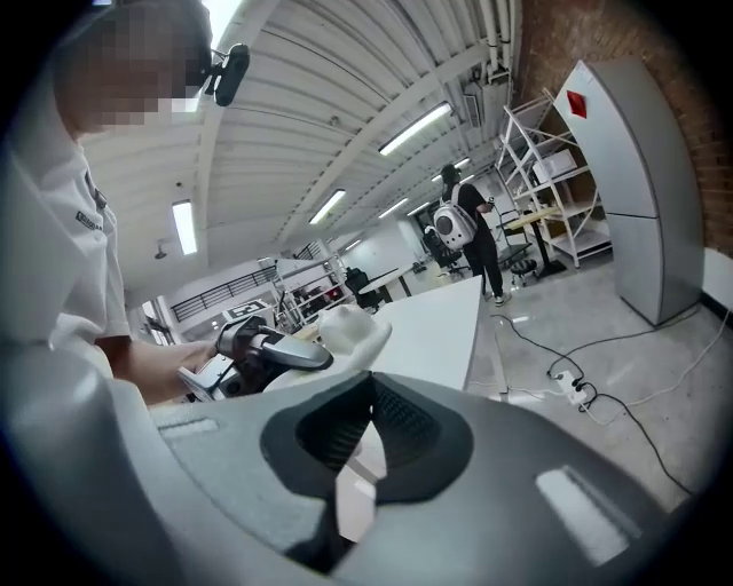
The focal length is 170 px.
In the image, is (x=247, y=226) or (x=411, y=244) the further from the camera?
(x=411, y=244)

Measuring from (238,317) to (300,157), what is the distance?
2676mm

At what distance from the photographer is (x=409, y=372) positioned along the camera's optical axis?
383 mm

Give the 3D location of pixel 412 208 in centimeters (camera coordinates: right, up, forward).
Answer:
(123.6, 230.3, 479.0)

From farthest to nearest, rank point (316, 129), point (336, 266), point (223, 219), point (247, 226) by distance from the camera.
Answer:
point (336, 266) > point (247, 226) > point (223, 219) > point (316, 129)

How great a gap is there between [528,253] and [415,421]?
3495 mm

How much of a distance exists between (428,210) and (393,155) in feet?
7.15

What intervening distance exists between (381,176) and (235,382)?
4464 mm

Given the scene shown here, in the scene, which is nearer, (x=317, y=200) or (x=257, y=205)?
(x=257, y=205)

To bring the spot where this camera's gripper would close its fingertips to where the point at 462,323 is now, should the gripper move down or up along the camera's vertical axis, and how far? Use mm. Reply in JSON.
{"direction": "down", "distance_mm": 50}

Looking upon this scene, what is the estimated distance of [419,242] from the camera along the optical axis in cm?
483.0

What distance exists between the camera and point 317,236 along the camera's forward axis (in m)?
4.47

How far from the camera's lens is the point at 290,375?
0.17m

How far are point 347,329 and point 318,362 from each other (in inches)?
1.84

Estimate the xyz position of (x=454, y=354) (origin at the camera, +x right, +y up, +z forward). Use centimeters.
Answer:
(19.0, -15.2, 36.2)

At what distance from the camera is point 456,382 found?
28.2cm

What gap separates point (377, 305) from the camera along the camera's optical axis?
129.08 inches

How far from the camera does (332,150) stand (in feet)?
7.07

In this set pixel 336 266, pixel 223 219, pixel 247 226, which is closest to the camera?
pixel 223 219

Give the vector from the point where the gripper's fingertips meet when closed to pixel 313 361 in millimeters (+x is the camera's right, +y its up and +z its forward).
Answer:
(-54, -25, 66)

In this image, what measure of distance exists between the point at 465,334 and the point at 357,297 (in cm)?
291.7

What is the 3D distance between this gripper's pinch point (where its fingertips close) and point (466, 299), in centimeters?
59.8

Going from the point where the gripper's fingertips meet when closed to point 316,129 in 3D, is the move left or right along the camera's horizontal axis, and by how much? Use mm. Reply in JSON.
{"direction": "left", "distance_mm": 642}

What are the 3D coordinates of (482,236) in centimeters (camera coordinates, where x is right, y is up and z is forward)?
(112.8, 51.6, 155.2)

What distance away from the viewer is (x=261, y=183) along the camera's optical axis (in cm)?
206.8

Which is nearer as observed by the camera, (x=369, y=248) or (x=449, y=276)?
(x=449, y=276)

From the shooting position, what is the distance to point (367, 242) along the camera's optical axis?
4.85m
